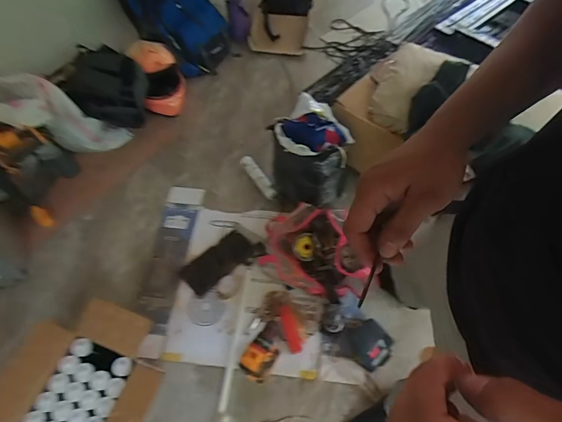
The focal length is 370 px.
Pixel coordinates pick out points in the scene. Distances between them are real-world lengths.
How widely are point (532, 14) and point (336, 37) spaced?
72.51 inches

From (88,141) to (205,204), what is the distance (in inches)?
23.74

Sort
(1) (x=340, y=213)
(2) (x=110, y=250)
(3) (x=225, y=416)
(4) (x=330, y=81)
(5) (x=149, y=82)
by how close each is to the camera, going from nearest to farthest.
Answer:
(3) (x=225, y=416)
(1) (x=340, y=213)
(2) (x=110, y=250)
(5) (x=149, y=82)
(4) (x=330, y=81)

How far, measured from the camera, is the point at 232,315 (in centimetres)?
127.4

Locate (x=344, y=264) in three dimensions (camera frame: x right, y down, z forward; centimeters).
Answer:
(22.3, 18.6, 128.6)

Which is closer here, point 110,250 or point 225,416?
point 225,416

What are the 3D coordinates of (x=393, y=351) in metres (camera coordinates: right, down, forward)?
(0.352, 0.441, 1.158)

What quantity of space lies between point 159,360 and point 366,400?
2.170 ft

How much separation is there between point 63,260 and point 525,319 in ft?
4.886

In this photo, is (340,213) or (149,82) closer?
(340,213)

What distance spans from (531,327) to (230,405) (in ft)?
3.378

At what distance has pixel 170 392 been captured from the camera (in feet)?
3.740

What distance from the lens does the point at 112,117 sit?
1574mm

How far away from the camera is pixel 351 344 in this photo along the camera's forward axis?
1183 mm

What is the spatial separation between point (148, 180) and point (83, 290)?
546 mm

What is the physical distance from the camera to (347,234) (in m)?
0.322

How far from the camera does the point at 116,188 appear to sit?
5.421ft

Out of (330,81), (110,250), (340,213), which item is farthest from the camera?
(330,81)

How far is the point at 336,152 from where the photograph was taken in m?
1.221

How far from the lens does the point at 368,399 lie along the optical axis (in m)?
1.107

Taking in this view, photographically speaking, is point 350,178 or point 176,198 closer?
point 350,178

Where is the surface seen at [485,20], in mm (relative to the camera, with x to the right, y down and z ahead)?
(1034, -964, 1863)

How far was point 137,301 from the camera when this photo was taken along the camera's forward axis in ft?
4.277
